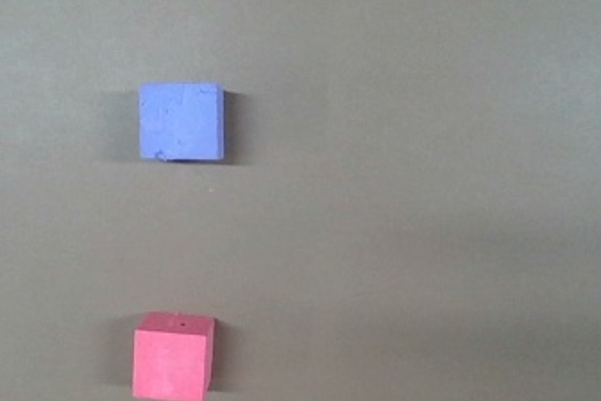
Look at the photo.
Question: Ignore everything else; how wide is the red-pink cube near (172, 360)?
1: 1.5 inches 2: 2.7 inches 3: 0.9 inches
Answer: 2

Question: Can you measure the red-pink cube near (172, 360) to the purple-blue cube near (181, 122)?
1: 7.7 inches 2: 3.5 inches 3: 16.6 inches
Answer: 1

